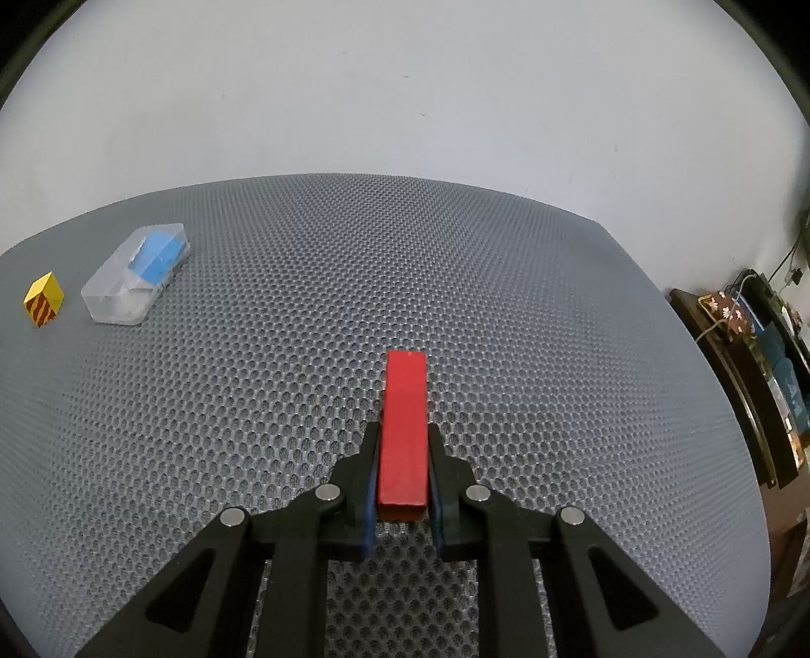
Q: Give me the width of the long red block, please. Reply in plain English.
A: 1.5 centimetres, roughly.
Q: Work out how far the long red block is from the camera's viewpoint. Reply in plain English.
A: It's 10.0 centimetres away.
